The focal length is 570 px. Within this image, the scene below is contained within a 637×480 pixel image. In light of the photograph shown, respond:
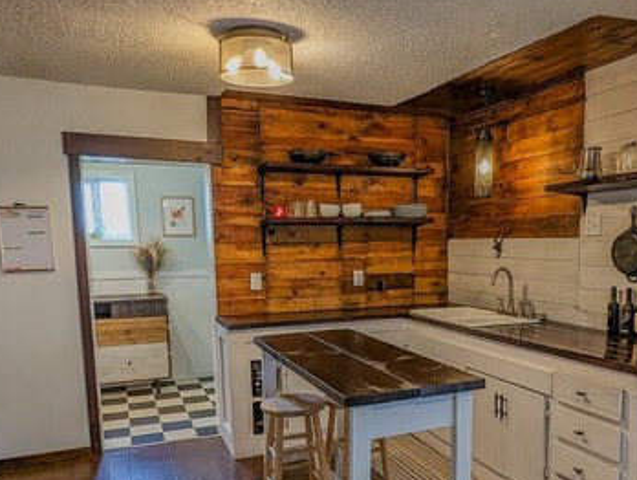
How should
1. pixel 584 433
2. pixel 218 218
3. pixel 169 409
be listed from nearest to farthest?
1. pixel 584 433
2. pixel 218 218
3. pixel 169 409

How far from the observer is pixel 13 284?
3.66m

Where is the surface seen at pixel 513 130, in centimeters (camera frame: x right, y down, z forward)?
(131, -71, 385)

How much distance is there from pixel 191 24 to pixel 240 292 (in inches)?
72.9

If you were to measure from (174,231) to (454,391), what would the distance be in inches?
178

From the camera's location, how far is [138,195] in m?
5.95

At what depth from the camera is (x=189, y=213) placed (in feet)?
19.9

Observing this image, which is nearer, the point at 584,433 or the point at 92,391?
the point at 584,433

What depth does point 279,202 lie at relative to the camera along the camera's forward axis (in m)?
4.12

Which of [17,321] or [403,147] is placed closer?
[17,321]

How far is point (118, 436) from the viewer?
4146mm

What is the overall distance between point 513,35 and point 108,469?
10.9 ft

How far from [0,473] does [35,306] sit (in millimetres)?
1045

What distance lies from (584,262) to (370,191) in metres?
1.69

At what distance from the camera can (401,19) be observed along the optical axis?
2.62 meters

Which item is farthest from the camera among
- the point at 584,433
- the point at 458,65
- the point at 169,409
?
the point at 169,409

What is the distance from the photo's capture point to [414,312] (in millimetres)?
3867

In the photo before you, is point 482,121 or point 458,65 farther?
point 482,121

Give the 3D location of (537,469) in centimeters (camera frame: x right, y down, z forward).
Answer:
(108, 114, 262)

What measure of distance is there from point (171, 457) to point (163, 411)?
1148 millimetres

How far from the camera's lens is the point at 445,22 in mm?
2649

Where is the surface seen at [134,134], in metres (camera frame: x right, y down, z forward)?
(-1.15, -0.64, 3.87)

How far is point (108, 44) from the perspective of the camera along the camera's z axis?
9.92 feet
